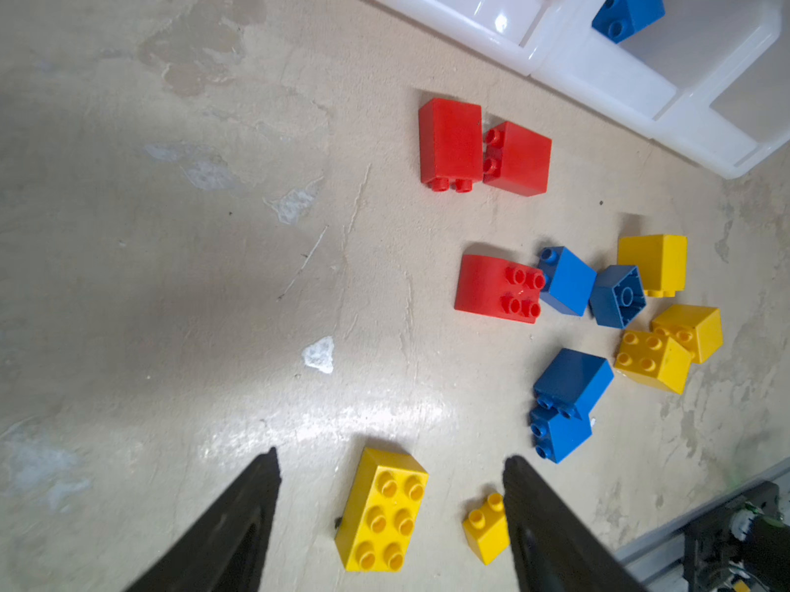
If they were matching objects, which would take up more pixels in this wrist-camera shot, the blue brick seen at (617, 299) or the yellow lego seen at (390, 482)?
the yellow lego
To put the blue brick seen at (617, 299) dead centre, is aiming the camera a bit more to the left the correct fix?
no
Which horizontal direction in the camera image points from the yellow lego seen at (390, 482) toward the blue brick seen at (617, 299): left or right?
right
